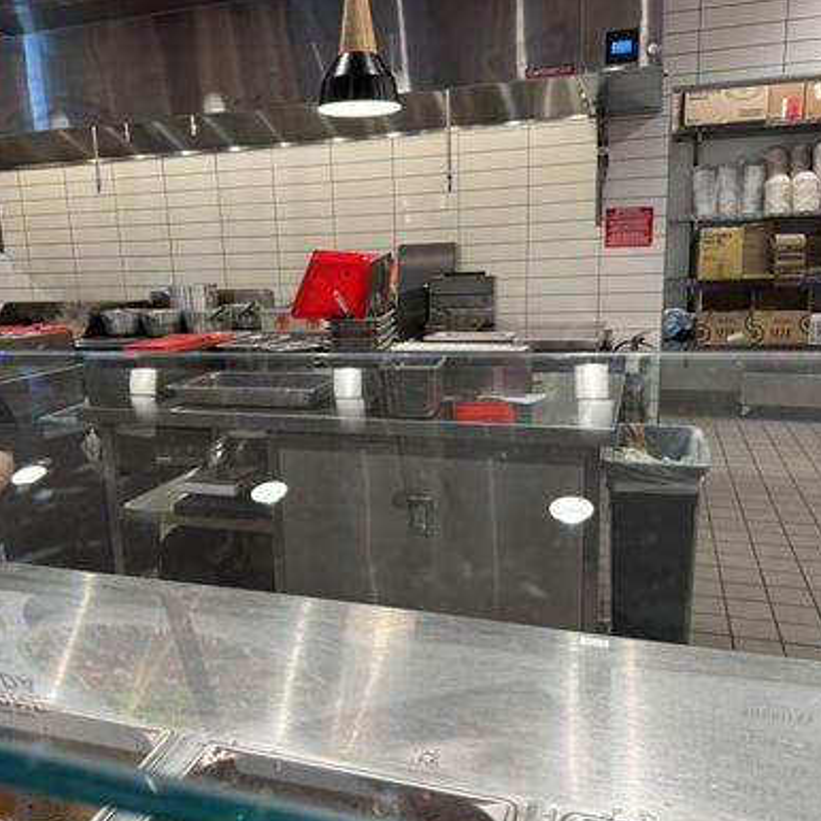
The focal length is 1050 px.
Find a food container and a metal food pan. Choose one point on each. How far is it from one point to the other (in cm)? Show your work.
Food container: pixel (411, 388), depth ≈ 339.2 cm
Metal food pan: pixel (256, 390), depth ≈ 355.7 cm
Gap across the image ≈ 51.8 cm
Depth gap = 355.7 - 339.2 = 16.5 cm
Total distance = sqrt(gap across the image^2 + depth gap^2) = sqrt(51.8^2 + 16.5^2) = 54.4 cm
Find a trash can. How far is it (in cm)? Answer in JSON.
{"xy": [656, 530], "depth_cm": 325.4}
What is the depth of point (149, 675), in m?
2.742
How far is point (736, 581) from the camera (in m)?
3.346
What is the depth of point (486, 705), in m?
2.633
